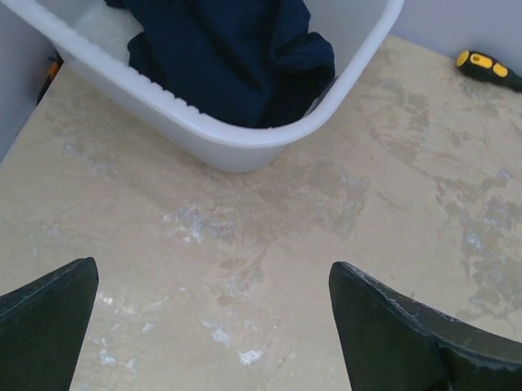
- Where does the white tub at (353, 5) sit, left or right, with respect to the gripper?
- It's right for the white tub at (353, 5).
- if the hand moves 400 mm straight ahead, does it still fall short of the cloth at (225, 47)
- No
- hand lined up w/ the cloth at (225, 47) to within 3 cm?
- No
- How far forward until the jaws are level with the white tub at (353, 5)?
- That'd be 35.6 cm.
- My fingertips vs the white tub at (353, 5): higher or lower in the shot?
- The fingertips are lower in the shot.
